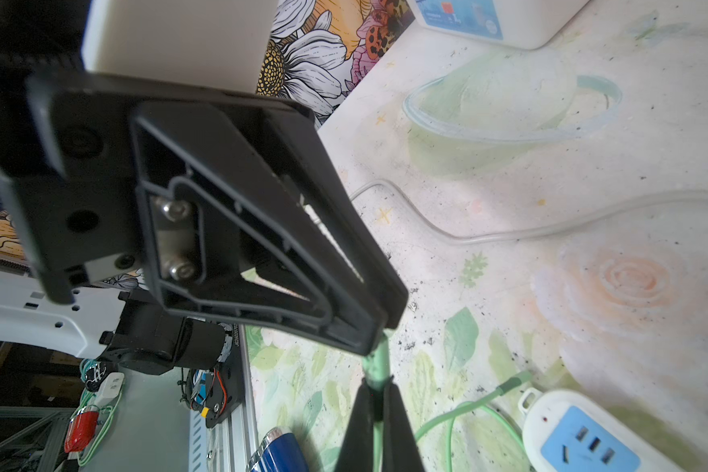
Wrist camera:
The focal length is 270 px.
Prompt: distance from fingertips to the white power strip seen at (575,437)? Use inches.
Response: 5.5 inches

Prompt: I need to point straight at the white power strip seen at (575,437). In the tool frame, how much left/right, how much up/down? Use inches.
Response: right by 4.4 inches, then down by 3.0 inches

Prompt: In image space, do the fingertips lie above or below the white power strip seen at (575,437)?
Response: above

